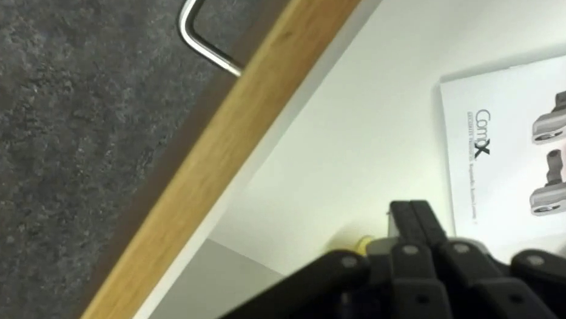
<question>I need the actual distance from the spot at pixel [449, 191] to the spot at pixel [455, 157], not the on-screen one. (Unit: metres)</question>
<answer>0.027 metres</answer>
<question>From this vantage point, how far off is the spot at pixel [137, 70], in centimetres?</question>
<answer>100.0 centimetres</answer>
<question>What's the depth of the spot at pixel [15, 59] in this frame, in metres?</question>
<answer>1.003 metres</answer>
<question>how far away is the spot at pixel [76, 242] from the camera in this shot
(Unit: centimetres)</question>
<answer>120.4 centimetres</answer>
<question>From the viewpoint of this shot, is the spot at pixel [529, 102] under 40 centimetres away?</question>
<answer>yes</answer>
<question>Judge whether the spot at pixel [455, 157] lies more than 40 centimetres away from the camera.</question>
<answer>no</answer>
